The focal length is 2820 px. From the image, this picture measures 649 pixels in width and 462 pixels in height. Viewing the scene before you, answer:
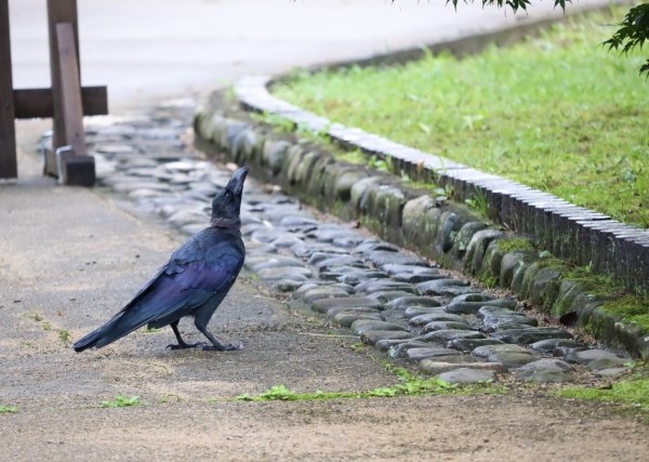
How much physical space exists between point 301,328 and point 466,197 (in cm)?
275

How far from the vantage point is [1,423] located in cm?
983

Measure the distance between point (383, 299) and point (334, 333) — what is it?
4.25ft

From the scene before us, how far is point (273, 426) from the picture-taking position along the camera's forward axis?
969 centimetres

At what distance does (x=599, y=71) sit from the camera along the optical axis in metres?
22.4

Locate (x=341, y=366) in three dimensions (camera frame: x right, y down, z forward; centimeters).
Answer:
(7, 56, 1162)

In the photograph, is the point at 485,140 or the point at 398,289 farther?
the point at 485,140

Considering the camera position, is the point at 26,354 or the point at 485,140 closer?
the point at 26,354

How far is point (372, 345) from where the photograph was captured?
40.4 feet

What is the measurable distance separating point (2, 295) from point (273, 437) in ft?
17.0

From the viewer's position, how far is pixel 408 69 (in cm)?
2641

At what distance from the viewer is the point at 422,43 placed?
29672 millimetres

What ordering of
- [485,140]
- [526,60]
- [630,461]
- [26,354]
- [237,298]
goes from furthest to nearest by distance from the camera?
[526,60] > [485,140] > [237,298] > [26,354] > [630,461]

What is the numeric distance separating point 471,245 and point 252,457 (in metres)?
5.90

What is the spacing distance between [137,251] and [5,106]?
4322mm

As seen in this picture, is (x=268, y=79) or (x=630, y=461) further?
(x=268, y=79)

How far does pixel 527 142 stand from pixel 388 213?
148cm

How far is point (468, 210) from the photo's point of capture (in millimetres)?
15414

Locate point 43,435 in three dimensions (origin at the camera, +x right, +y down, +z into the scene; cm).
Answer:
(-95, 69, 950)

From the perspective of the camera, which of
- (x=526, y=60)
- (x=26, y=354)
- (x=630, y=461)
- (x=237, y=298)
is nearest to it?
(x=630, y=461)

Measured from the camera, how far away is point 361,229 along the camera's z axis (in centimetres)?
1762

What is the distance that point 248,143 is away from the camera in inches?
854

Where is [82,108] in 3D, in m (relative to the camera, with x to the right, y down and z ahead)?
(-1.80, -0.91, 20.95)
